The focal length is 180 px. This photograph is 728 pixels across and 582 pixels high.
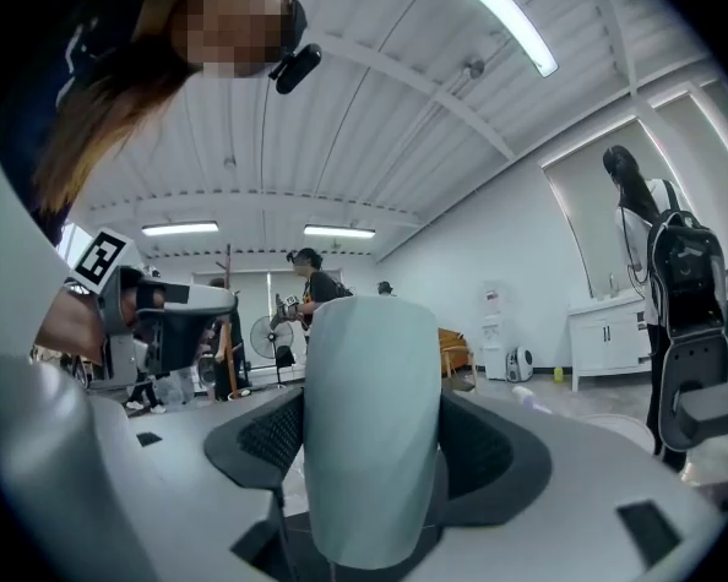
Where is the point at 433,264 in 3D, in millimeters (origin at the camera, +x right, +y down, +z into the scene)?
(1417, -559, 3636)

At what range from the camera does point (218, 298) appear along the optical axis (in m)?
0.18

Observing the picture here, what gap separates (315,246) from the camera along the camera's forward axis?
4374 millimetres

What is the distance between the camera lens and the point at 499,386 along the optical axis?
6.263 feet

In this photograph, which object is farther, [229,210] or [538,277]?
[229,210]

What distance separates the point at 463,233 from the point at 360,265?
2893 mm

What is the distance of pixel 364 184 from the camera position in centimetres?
256.0

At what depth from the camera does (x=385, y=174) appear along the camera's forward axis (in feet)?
7.86

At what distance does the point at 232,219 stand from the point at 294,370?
3368 mm

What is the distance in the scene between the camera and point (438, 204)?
10.260 feet

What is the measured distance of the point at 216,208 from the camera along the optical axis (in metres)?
2.16

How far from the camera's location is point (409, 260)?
4.25m

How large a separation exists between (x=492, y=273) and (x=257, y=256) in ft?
15.70

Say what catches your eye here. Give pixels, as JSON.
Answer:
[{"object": "cup", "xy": [373, 412]}]

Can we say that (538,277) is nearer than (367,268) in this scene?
Yes

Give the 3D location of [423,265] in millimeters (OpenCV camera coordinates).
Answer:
(1286, -563, 3880)

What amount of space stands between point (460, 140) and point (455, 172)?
0.61 meters
